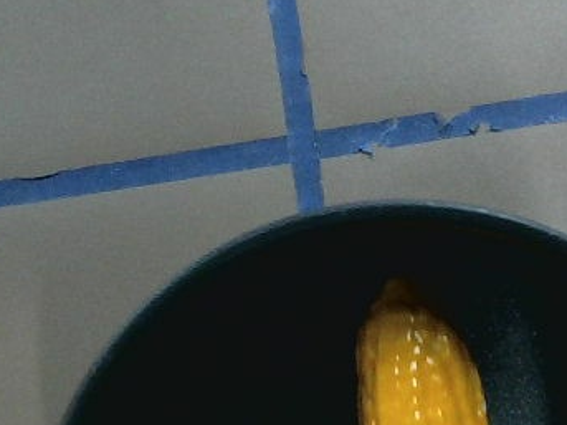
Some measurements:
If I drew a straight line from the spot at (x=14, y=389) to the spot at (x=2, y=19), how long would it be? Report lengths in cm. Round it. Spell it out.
fourteen centimetres

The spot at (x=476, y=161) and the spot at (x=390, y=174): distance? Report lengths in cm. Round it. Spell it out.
three centimetres

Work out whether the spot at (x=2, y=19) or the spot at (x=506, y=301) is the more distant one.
the spot at (x=2, y=19)

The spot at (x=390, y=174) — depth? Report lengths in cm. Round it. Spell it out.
twenty-six centimetres

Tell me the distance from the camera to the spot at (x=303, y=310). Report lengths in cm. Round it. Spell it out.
twenty-six centimetres

